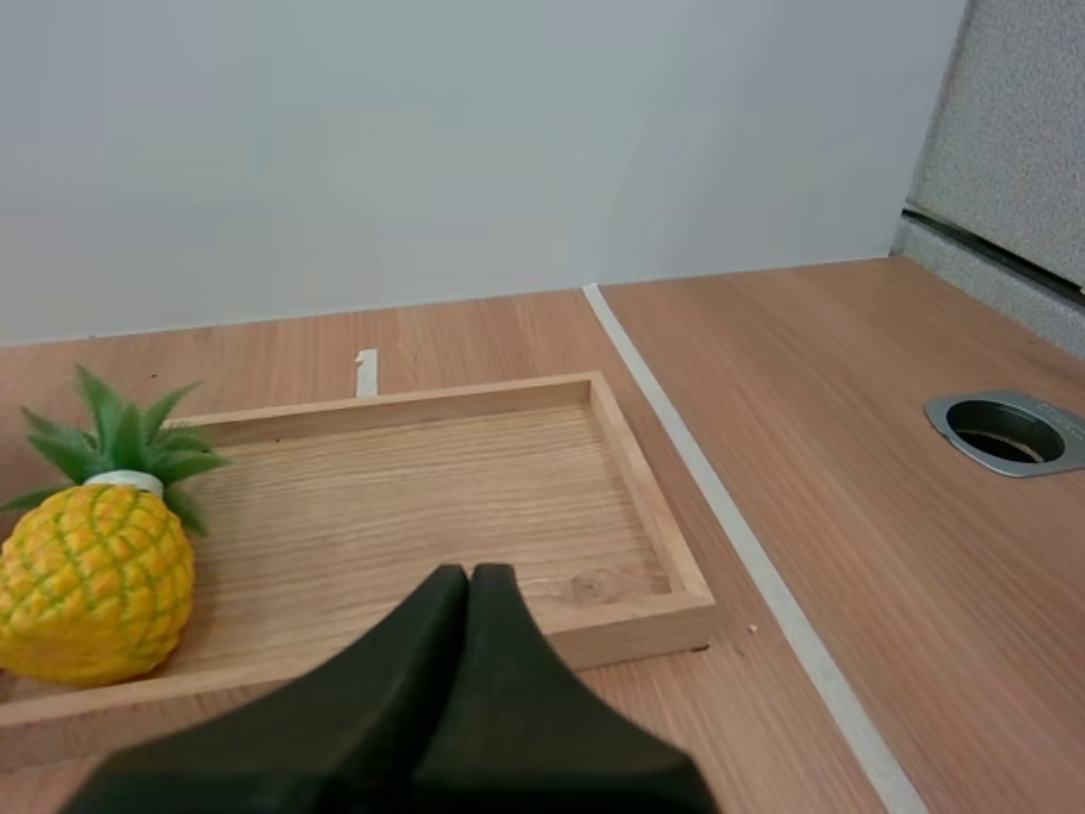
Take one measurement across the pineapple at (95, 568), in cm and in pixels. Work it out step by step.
True size: about 10.9 cm
Edges: (69, 684), (132, 405)
Size in the image = sqrt((132 - 69)^2 + (684 - 405)^2) = 286 px
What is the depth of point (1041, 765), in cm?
20.6
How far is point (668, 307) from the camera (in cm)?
46.7
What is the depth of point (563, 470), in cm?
31.5
